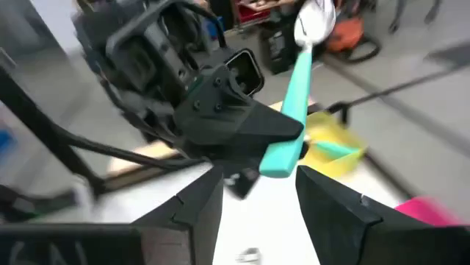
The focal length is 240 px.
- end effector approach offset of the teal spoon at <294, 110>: 2.0 inches
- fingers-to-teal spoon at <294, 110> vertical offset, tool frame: 0.6 inches up
